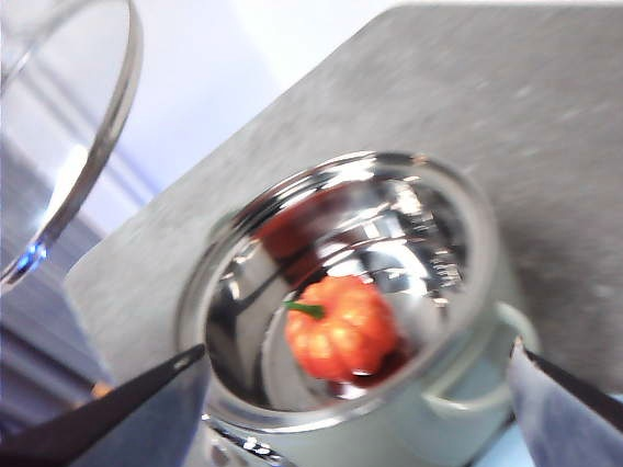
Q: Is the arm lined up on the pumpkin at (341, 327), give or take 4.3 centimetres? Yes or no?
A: no
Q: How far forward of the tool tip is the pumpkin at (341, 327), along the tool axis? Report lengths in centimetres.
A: approximately 18.4 centimetres
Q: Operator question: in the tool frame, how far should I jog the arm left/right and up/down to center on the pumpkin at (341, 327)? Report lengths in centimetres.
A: left by 1.2 centimetres, down by 9.2 centimetres
